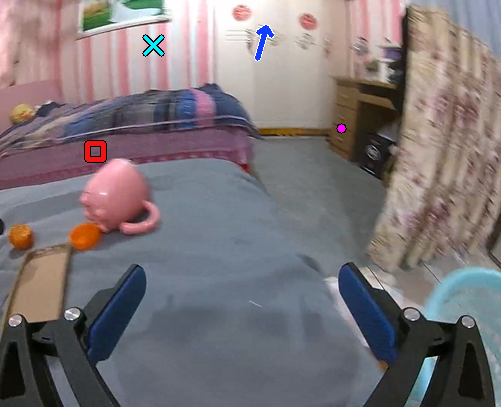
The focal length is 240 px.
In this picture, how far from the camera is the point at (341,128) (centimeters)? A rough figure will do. 199
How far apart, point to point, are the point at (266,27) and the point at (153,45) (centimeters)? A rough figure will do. 142
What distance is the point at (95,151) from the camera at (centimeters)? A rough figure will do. 98
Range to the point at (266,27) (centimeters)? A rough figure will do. 197
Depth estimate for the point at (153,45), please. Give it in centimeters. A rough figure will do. 228
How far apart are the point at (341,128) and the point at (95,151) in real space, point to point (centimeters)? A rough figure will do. 196
